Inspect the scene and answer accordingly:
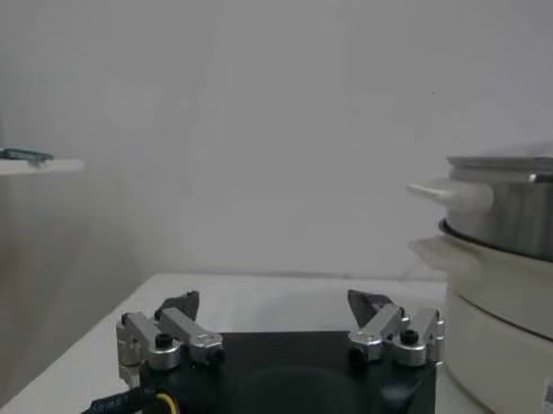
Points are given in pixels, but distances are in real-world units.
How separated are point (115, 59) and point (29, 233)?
37.5cm

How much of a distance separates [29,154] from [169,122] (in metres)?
0.244

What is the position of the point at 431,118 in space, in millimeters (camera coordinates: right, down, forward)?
(261, -149, 638)

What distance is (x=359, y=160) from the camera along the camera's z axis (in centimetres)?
65.3

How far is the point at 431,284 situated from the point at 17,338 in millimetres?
815

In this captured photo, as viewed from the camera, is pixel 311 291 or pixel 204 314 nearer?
pixel 204 314

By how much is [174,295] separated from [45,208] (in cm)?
33.4

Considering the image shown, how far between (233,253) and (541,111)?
1.877ft

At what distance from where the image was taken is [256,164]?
0.662 m

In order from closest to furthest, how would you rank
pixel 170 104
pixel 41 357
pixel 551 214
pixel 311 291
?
pixel 551 214, pixel 311 291, pixel 170 104, pixel 41 357

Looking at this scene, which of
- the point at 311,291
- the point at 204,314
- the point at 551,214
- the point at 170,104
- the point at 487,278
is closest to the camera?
the point at 551,214

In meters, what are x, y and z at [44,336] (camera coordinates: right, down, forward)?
(-0.473, 0.265, 0.720)

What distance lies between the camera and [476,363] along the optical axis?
32.6 cm

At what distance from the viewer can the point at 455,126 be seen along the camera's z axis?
2.095 ft

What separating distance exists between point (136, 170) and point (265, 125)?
9.88 inches

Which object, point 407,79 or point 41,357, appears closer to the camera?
point 407,79

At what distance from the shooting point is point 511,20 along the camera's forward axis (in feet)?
2.012

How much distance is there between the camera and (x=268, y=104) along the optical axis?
2.124ft

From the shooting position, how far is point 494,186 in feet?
0.980

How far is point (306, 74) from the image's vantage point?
25.13 inches

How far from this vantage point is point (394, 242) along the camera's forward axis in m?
0.669

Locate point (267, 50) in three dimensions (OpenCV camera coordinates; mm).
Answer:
(-16, -269, 636)

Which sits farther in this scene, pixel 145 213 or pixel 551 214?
pixel 145 213
